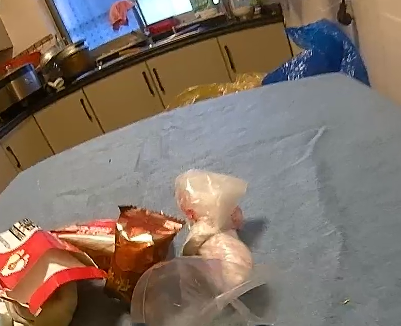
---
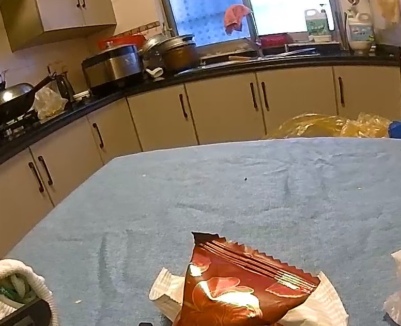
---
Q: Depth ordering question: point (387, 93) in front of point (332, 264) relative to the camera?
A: No.
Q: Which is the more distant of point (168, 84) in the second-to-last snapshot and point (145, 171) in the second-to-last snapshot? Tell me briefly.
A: Probably point (168, 84) in the second-to-last snapshot.
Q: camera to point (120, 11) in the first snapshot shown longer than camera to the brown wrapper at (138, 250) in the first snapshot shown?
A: Yes.
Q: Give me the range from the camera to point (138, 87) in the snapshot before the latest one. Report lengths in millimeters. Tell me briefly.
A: The depth is 1605 millimeters.
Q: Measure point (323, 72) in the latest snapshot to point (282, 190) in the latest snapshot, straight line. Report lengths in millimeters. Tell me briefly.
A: About 1220 millimeters.
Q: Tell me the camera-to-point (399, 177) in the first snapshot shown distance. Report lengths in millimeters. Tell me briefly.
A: It's about 237 millimeters away.
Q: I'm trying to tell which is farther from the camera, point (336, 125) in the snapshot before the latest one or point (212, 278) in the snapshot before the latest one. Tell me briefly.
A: Looks like point (336, 125) in the snapshot before the latest one.
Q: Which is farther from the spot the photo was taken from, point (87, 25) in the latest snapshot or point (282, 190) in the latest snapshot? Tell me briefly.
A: Point (87, 25) in the latest snapshot, by depth.
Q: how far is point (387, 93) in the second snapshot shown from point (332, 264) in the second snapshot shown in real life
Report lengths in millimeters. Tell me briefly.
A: 1399 millimeters
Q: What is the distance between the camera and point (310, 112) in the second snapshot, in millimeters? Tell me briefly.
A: Somewhere near 1466 millimeters.
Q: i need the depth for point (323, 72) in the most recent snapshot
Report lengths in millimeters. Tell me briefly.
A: The camera is 1374 millimeters from point (323, 72) in the most recent snapshot.
